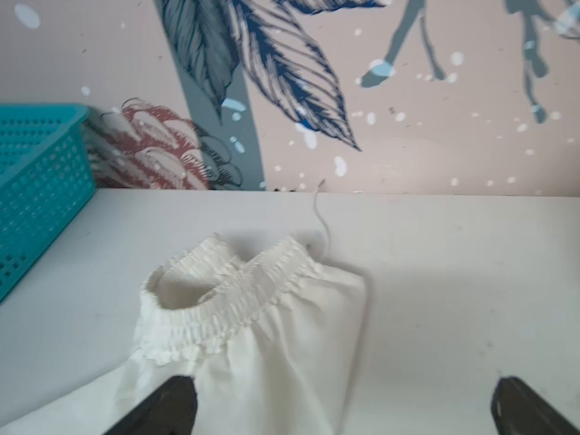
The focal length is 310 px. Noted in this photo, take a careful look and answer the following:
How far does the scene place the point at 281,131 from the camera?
1.446ft

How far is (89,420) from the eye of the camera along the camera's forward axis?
0.922ft

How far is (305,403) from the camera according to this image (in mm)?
259

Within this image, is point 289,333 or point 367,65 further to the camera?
point 367,65

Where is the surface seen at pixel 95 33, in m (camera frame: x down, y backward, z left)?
(-0.196, -0.398, 0.216)

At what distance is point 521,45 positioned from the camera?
31.3cm

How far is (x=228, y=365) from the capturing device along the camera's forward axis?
286 mm

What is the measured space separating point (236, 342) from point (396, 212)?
24.3cm

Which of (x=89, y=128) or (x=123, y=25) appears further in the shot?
(x=89, y=128)

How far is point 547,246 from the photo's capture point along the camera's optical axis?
1.082 ft

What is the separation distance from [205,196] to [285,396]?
283mm

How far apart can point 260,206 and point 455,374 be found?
296mm

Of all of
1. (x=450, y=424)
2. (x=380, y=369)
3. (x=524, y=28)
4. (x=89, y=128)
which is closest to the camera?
(x=450, y=424)

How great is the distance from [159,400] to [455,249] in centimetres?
34.6

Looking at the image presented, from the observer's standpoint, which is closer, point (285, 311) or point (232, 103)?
point (285, 311)

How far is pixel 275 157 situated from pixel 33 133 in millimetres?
307

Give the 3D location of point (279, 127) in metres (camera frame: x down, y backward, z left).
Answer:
(-0.116, -0.438, 0.010)

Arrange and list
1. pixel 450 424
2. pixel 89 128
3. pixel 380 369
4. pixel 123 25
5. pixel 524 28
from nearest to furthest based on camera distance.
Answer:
pixel 450 424 → pixel 380 369 → pixel 524 28 → pixel 123 25 → pixel 89 128

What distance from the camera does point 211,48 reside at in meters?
0.388

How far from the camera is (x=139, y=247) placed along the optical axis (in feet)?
1.343

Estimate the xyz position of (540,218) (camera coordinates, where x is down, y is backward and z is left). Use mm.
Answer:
(2, -359, -326)

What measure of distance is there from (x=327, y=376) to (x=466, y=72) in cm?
35.0

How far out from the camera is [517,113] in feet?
1.159
